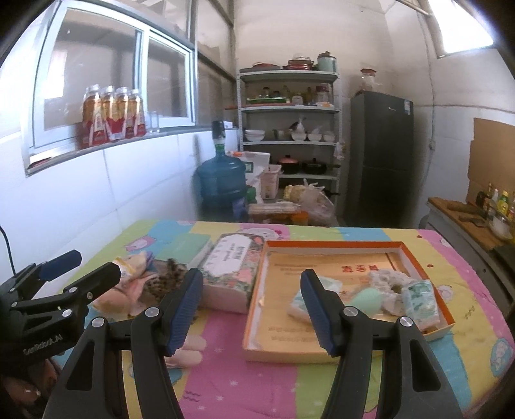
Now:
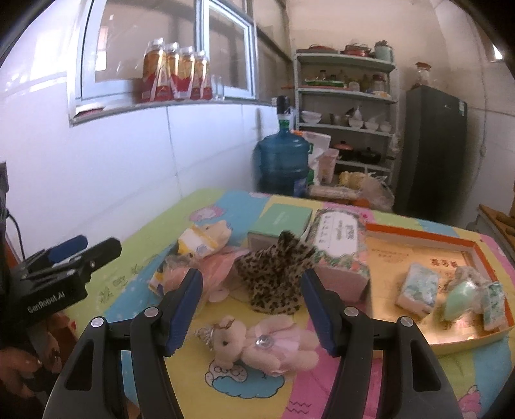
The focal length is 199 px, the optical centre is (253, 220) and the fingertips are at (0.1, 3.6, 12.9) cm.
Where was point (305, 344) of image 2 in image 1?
[190, 345]
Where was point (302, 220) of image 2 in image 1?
[197, 247]
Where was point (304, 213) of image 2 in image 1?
[201, 240]
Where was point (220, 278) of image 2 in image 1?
[135, 297]
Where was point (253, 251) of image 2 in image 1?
[158, 274]
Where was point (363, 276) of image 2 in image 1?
[240, 291]
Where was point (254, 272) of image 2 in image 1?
[159, 291]
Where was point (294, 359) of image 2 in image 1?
[180, 356]
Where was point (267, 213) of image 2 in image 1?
[175, 242]
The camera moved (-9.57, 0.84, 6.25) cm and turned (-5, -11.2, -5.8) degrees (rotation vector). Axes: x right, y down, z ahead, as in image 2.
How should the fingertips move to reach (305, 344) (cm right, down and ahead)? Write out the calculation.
Same point in image 1: (190, 345)
Lens distortion: too large to triangulate
Depth by eye: about 15.5 cm
Right of the camera: about 4.9 cm
Down from the camera: about 11.5 cm
Offset = (right, down, depth) - fingertips = (4.9, 11.5, 15.5) - (0.1, 3.6, 12.9) = (4.8, 7.9, 2.6) cm
Between the fingers? no
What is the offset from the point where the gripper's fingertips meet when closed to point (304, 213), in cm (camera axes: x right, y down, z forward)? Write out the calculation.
Same point in image 1: (201, 240)
Lens distortion: small
Corrected for the turn = (201, 240) rotated by (5, 11.2, 5.8) degrees = (240, 219)
Disparity in x = 240 - 304 = -64 px
Pixels from centre = 240 - 253 = -13 px
Depth = (focal length * move right - pixels from centre * move ahead) / disparity = (199 * (-9.57) - (-13) * 6.25) / (-64) = (-1904.43 - (-81.25)) / (-64) = -1823.18 / (-64) = 28.5 cm
Right of the camera = (x - centre x) * depth / focal length = (304 - 253) * 28.5 / 199 = 7.3 cm
Down from the camera = (y - centre y) * depth / focal length = (213 - 220) * 28.5 / 199 = -1.0 cm
Offset = (right, down, depth) - fingertips = (7.3, -1.0, 28.5) - (0.1, 3.6, 12.9) = (7.2, -4.6, 15.6) cm
Between the fingers? no
